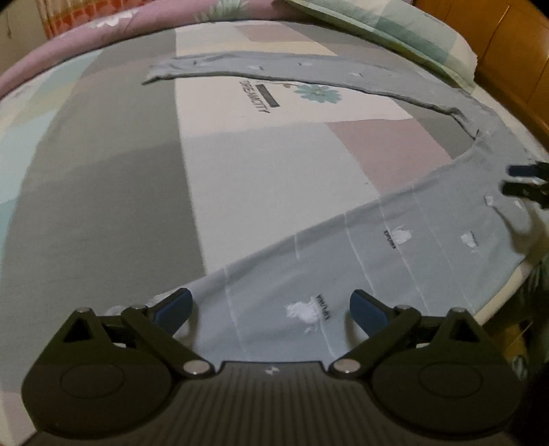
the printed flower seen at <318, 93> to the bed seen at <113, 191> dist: 31.3 centimetres.
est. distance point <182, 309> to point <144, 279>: 7.1 centimetres.
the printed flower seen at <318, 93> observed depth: 34.6 centimetres.
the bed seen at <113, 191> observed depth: 21.4 centimetres.
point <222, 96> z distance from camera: 31.6 centimetres.
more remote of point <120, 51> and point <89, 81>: Point <120, 51>.
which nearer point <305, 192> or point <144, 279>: Point <144, 279>.
